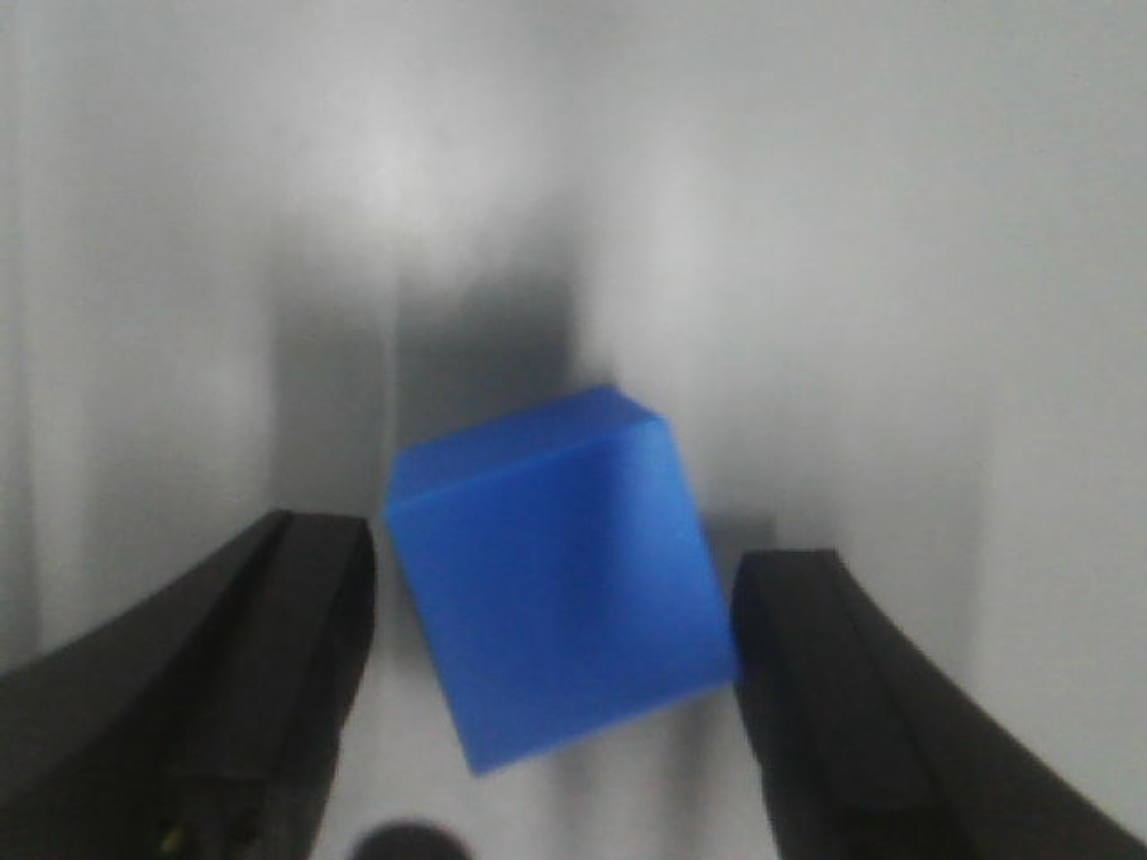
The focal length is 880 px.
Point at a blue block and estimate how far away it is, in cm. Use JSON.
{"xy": [547, 529], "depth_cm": 10.1}
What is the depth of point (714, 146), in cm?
14.1
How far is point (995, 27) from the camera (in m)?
0.15
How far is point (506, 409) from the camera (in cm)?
14.2
